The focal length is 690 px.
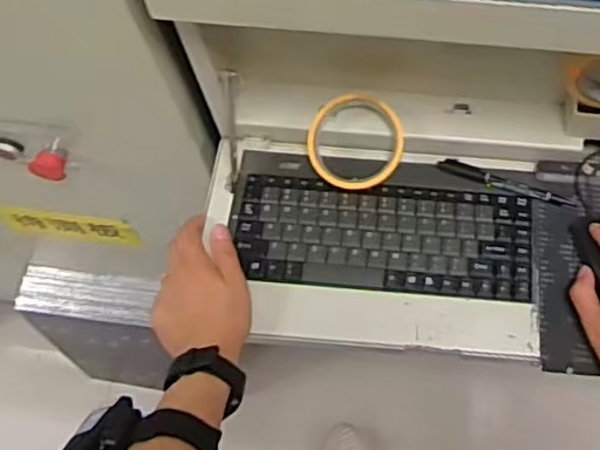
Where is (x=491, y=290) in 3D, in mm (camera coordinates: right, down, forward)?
(173, 59, 605)

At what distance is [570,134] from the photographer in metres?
0.626

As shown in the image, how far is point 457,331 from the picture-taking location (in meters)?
0.594

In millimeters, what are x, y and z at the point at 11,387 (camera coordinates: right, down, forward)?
(-651, 370, 1686)

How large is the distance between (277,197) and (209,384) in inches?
7.74

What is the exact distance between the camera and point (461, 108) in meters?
0.664

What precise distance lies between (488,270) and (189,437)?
292 millimetres

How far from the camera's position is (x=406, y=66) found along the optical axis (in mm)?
728

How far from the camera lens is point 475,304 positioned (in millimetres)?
602

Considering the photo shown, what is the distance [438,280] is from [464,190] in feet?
0.315

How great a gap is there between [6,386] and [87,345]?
554mm

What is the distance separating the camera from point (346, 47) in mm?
728

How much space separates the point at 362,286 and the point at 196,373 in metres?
0.164

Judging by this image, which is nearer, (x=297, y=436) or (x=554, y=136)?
(x=554, y=136)

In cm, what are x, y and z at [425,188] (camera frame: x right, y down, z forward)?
(12.2, -3.6, 65.5)

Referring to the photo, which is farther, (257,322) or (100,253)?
(100,253)

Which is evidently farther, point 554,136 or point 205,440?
point 554,136

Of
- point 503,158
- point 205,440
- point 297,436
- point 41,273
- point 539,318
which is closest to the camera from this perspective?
point 205,440

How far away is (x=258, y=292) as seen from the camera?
2.048 ft

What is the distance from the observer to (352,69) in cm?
73.9

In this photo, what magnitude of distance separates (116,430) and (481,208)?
363 millimetres

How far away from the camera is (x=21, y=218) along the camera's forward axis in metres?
0.970

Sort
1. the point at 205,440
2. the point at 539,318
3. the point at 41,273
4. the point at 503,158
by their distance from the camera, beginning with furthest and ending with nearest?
1. the point at 41,273
2. the point at 503,158
3. the point at 539,318
4. the point at 205,440
